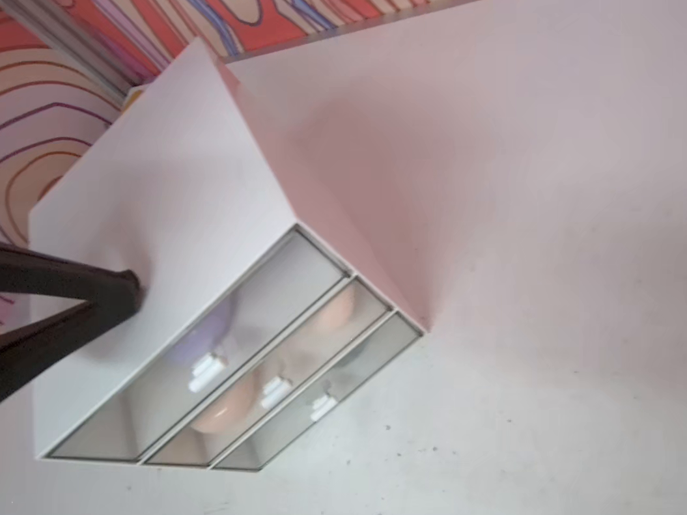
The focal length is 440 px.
Prompt: How long would a straight line from the surface at (376, 53) to the purple earphone case at (201, 342) be?
Response: about 319 mm

Prompt: For this photo, is the surface at (608, 210) or the purple earphone case at (201, 342) closer to the camera?
Response: the purple earphone case at (201, 342)

Prompt: What's the z-distance of the surface at (376, 53) from the camera?
Response: about 428 mm

